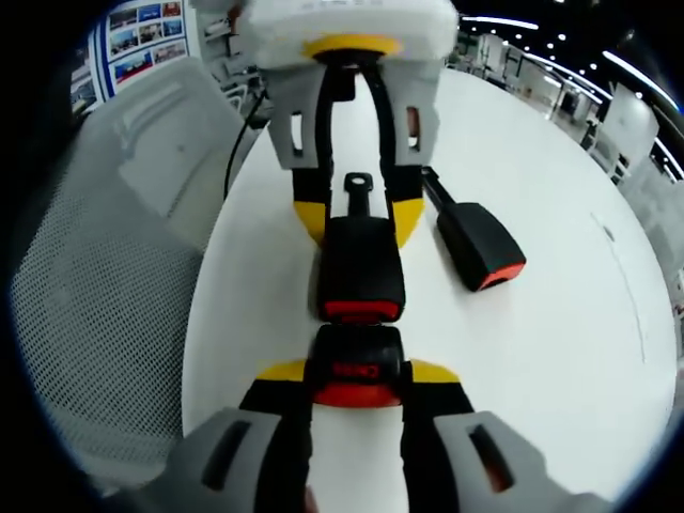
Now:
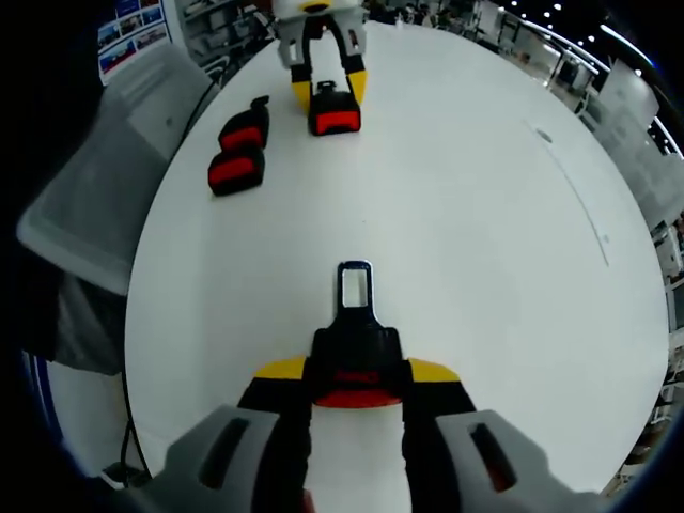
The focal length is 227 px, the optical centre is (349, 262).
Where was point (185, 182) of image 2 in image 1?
[233, 339]
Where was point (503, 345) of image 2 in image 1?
out of view
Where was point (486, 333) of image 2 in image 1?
out of view
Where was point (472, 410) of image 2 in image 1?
on the gripper
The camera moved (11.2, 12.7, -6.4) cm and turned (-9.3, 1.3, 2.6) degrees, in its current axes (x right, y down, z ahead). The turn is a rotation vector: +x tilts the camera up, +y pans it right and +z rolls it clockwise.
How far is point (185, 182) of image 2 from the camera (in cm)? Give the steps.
Match in image 1: (233, 339)
Lens distortion: too large to triangulate
Estimated depth ≈ 20.0 cm
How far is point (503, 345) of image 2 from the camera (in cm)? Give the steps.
Match in image 1: out of view, so can't triangulate
Estimated depth ≈ 13.0 cm
